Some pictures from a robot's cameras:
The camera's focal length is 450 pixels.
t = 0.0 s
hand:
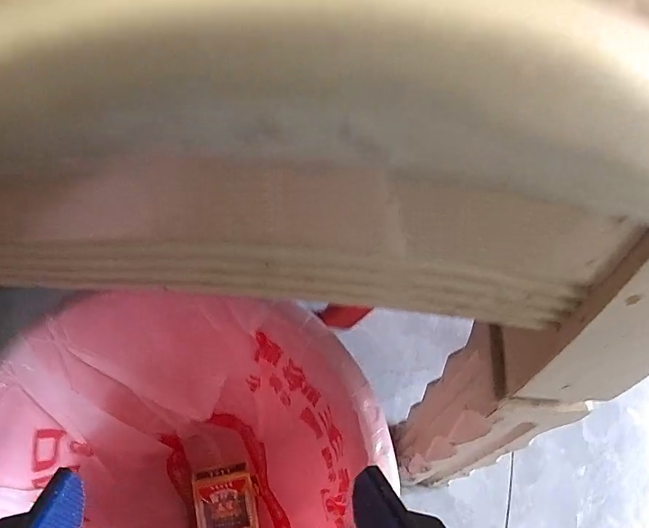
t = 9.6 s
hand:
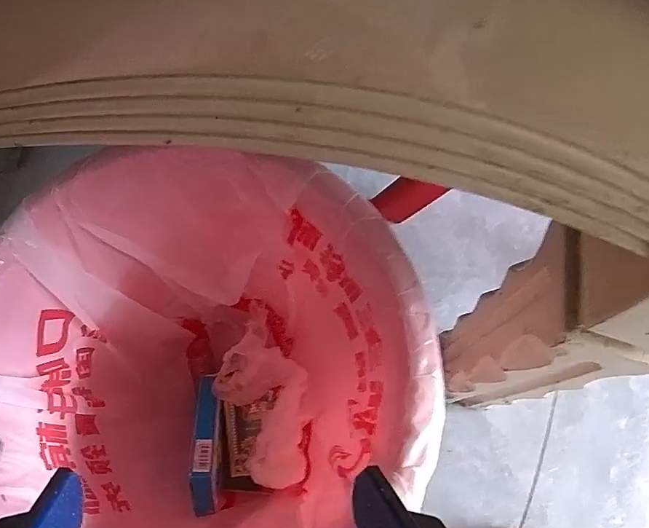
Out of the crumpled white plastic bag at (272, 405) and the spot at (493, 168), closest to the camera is the spot at (493, 168).
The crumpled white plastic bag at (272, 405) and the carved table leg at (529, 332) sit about 20.9 centimeters from each other.
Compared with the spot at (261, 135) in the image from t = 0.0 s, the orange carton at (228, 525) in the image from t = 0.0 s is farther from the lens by 25.4 centimeters.
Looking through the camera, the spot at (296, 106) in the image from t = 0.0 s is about 7.6 centimeters away.
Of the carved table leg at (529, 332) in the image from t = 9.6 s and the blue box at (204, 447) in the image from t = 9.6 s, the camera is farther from the blue box.
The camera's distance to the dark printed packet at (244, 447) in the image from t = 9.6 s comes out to 34.2 centimeters.
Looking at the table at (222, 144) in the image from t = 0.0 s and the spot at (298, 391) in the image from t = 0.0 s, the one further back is the spot at (298, 391) in the image from t = 0.0 s.
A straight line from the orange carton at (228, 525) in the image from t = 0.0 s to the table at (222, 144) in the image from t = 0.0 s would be 36.0 centimeters long.
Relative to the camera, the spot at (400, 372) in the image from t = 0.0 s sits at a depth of 51.3 centimeters.
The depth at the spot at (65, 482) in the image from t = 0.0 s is 8.4 centimeters.
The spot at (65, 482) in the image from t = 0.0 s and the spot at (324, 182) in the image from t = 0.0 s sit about 9.4 centimeters from each other.
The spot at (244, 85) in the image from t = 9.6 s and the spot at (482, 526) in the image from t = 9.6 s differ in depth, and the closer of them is the spot at (244, 85) in the image from t = 9.6 s.
